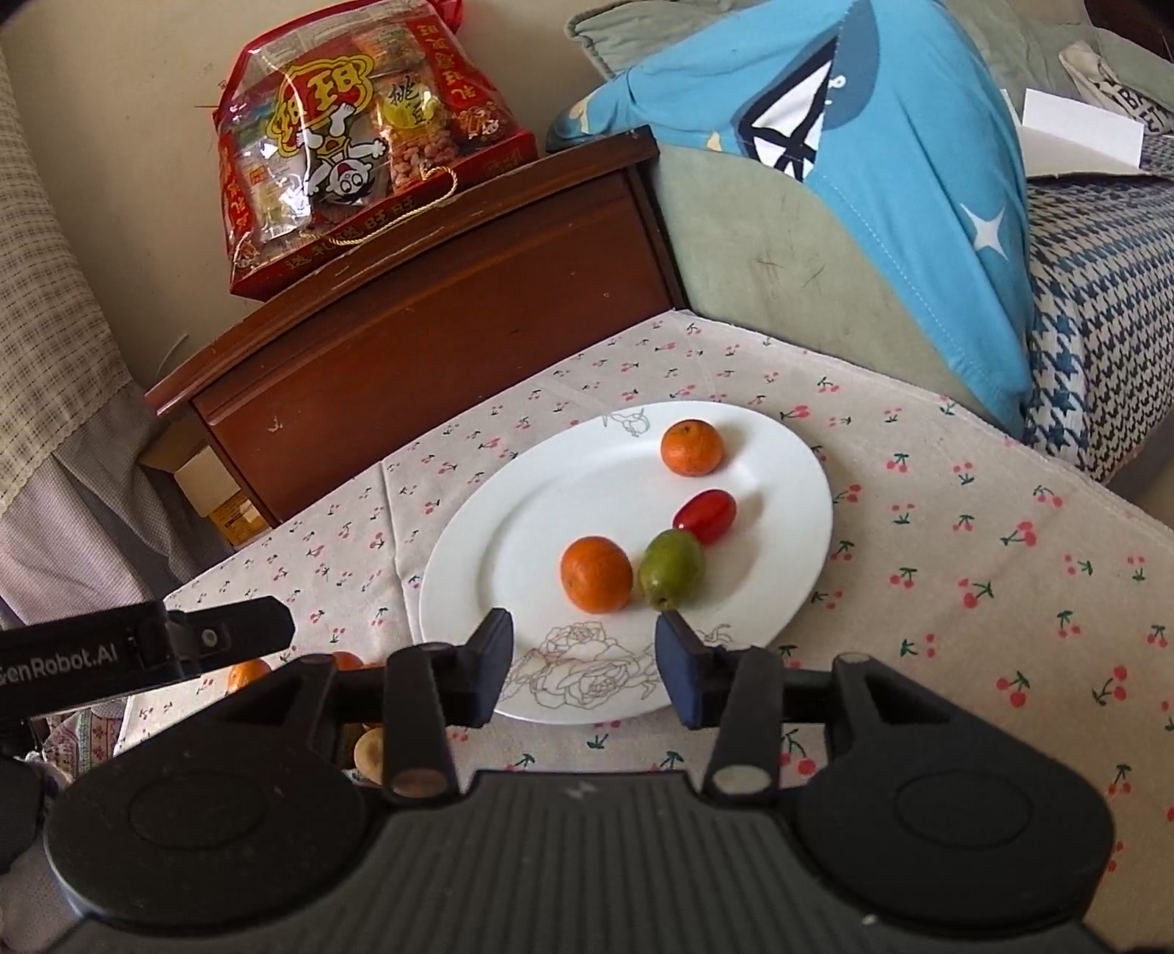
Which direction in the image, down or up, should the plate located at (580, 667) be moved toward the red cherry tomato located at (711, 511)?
up

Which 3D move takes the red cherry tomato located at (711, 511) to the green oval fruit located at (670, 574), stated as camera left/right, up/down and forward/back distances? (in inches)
0.9 inches to the left, 0.9 inches down, 1.1 inches back

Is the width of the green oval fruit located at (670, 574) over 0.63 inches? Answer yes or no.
yes

